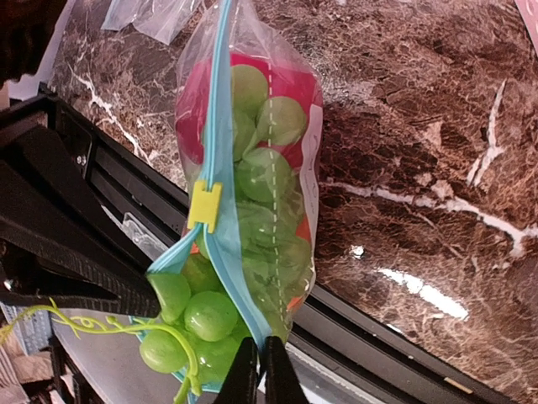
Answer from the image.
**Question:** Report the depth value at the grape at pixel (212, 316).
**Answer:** about 3.6 inches

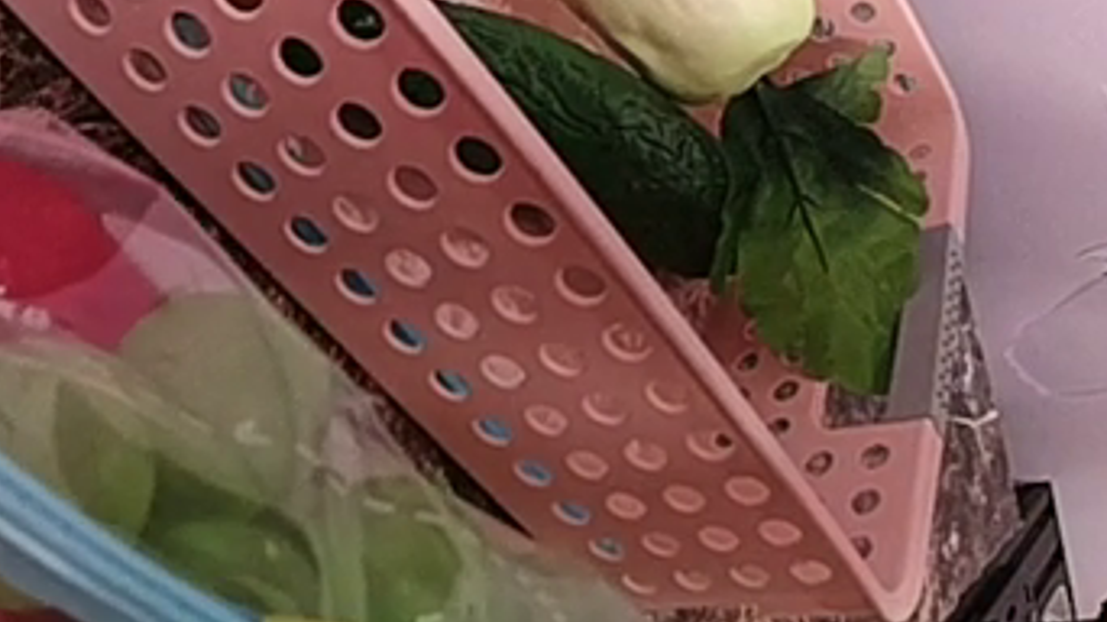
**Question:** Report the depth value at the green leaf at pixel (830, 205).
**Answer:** about 11.9 inches

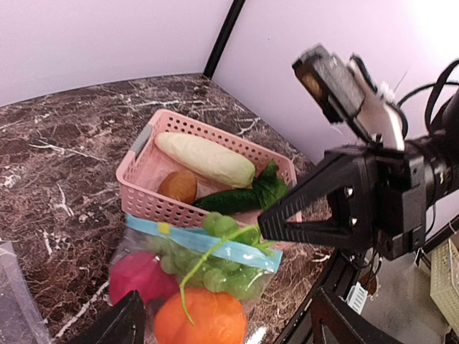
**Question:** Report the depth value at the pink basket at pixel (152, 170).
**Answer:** about 17.8 inches

